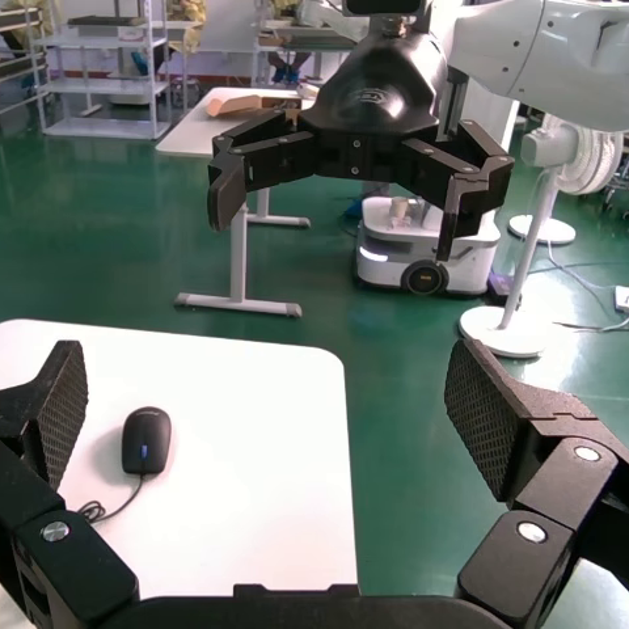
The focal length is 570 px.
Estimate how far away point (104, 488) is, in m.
0.676
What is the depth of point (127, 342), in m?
0.923
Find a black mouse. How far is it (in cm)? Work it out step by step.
Position in the image: (144, 439)
Edges: (146, 408), (146, 475)
Apparent size = 475 - 408 = 67 px
Actual size ≈ 8.0 cm
Depth = focal length · actual size / apparent size = 570 · 8.0 / 67 = 68.1 cm
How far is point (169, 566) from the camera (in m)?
0.591
